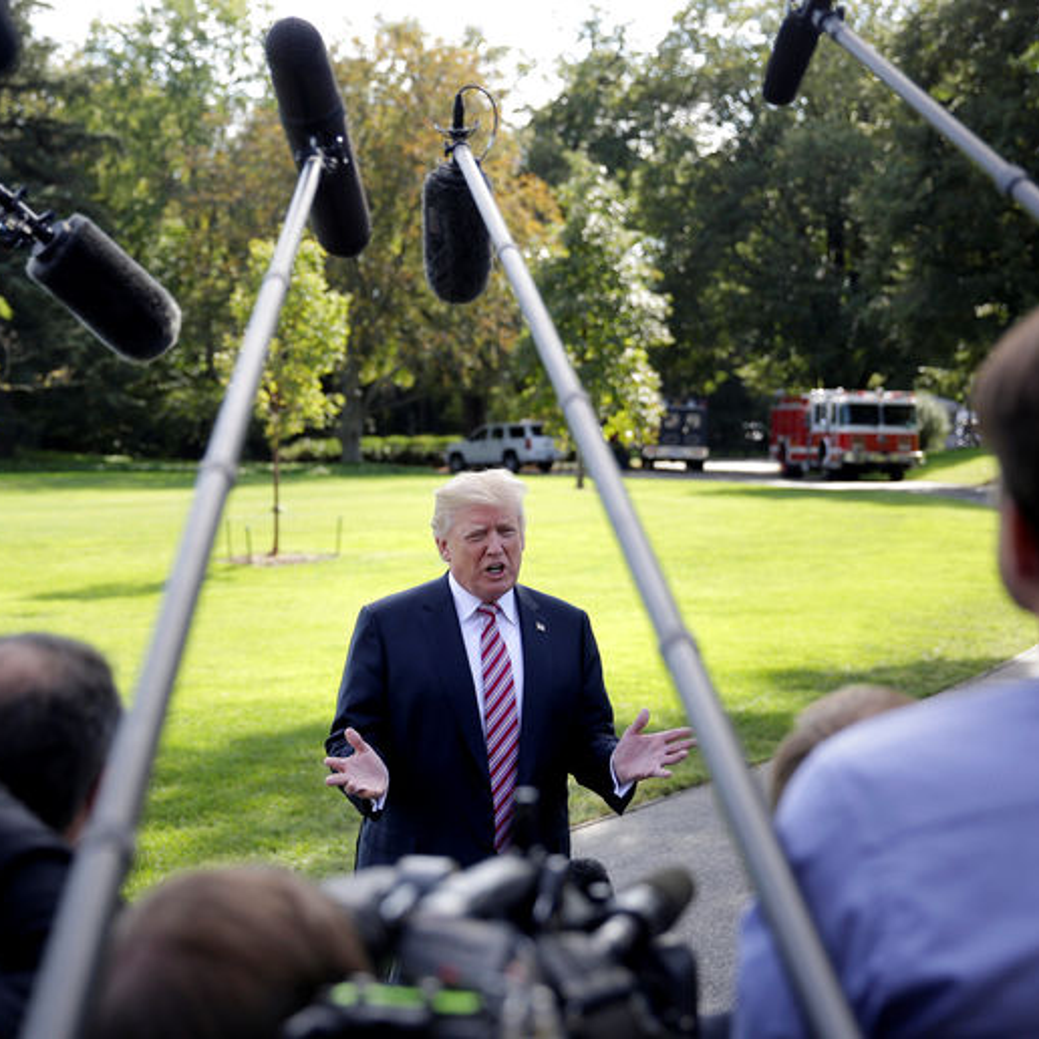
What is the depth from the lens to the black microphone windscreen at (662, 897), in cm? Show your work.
Edge pixels: (644, 916), (695, 878)
Actual size across the view ~ 7.0 cm
Size in the image = sqrt((695 - 644)**2 + (916 - 878)**2) = 64 px
Focal length ~ 1300 px
Depth = focal length * actual size / size in the image = 1300 * 7.0 / 64 = 142.2 cm
